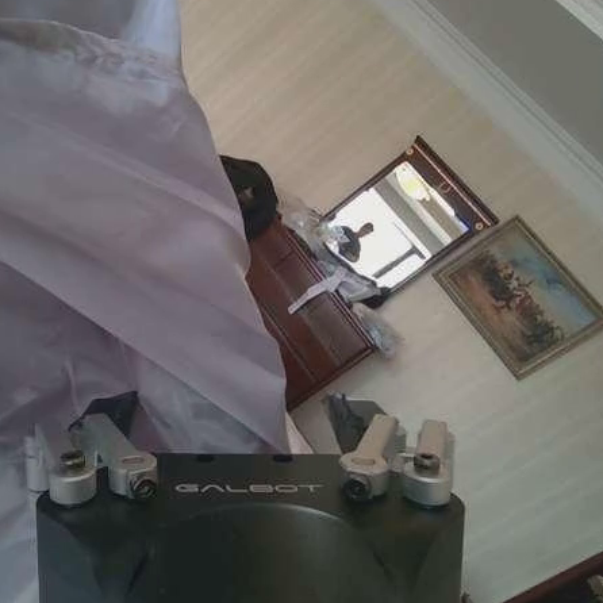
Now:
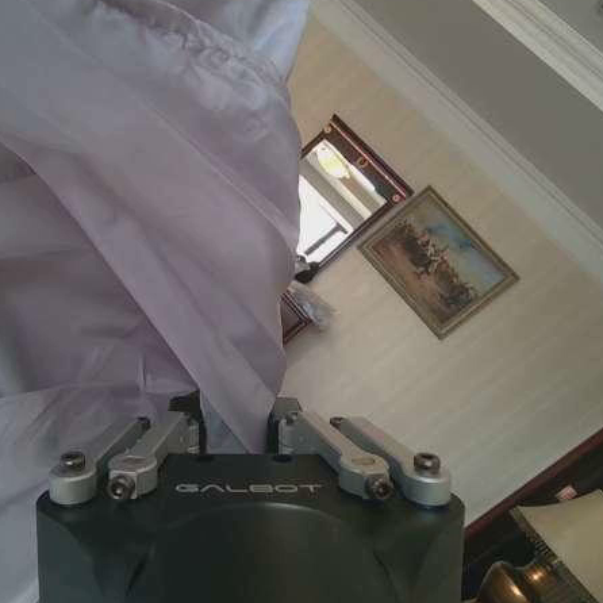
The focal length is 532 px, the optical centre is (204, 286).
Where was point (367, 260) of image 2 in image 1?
[442, 289]
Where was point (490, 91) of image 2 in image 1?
[594, 118]
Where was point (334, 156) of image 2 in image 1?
[414, 177]
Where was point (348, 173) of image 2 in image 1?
[428, 196]
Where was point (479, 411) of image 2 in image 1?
[557, 462]
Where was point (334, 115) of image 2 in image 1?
[418, 137]
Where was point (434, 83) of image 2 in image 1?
[531, 107]
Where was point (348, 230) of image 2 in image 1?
[425, 255]
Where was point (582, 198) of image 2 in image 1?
out of view
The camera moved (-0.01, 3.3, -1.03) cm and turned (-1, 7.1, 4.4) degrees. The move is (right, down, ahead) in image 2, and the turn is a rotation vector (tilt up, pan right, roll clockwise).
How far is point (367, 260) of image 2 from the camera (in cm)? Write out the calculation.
In image 1: (442, 289)
Lens distortion: small
With the camera's turn undone = (442, 289) rotated by (1, -7.1, -4.4) degrees = (366, 265)
Shift in y = 265 − 260 = 5 px, too small to triangulate
Depth by eye ≈ 354.5 cm
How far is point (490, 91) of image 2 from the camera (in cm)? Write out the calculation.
In image 1: (594, 118)
Lens distortion: small
With the camera's turn undone = (594, 118) rotated by (1, -7.1, -4.4) degrees = (490, 96)
Shift in y = 96 − 91 = 5 px, too small to triangulate
Depth by eye ≈ 302.0 cm
